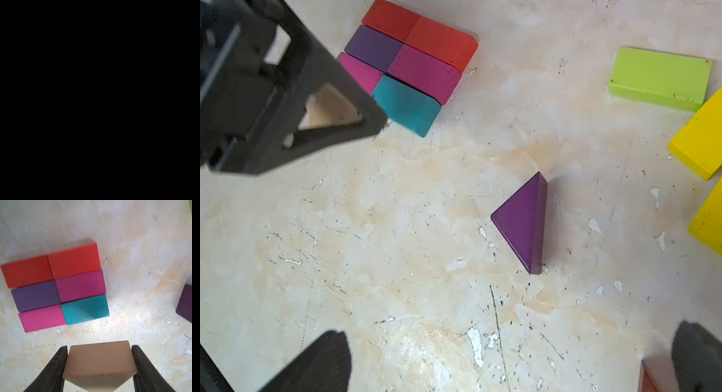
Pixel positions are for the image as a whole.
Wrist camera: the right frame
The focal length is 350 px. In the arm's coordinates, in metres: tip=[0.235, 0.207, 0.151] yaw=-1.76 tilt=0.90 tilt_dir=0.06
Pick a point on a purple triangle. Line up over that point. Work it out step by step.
Purple triangle: pixel (522, 224)
Spot straight below the gripper: (577, 325)
Gap right in the image: about -0.025 m
Gap up in the image: about 0.053 m
Image right, in the arm's axes = (cos(yaw), sin(yaw)) = (cos(-1.76), sin(-1.76)) = (-0.188, -0.982)
Image up, in the arm's axes = (-sin(yaw), cos(yaw)) = (0.982, -0.188)
Move = gap right * image right + gap up * image up = -0.025 * (-0.188, -0.982) + 0.053 * (0.982, -0.188) = (0.057, 0.015) m
Target = tip + move = (0.235, 0.207) + (0.057, 0.015) = (0.292, 0.222) m
Distance to move = sqrt(0.057^2 + 0.015^2) = 0.059 m
Lined up already (within 0.02 m)? 0.059 >= 0.02, so no
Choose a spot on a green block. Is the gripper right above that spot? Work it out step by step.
Green block: pixel (659, 78)
Spot straight below the gripper: (577, 325)
Gap right in the image: about 0.067 m
Gap up in the image: about 0.141 m
Image right, in the arm's axes = (cos(yaw), sin(yaw)) = (cos(-1.76), sin(-1.76)) = (-0.188, -0.982)
Image up, in the arm's axes = (-sin(yaw), cos(yaw)) = (0.982, -0.188)
Move = gap right * image right + gap up * image up = 0.067 * (-0.188, -0.982) + 0.141 * (0.982, -0.188) = (0.126, -0.092) m
Target = tip + move = (0.235, 0.207) + (0.126, -0.092) = (0.361, 0.115) m
Distance to move = sqrt(0.126^2 + (-0.092)^2) = 0.156 m
Lined up (within 0.02 m)? 0.156 >= 0.02, so no
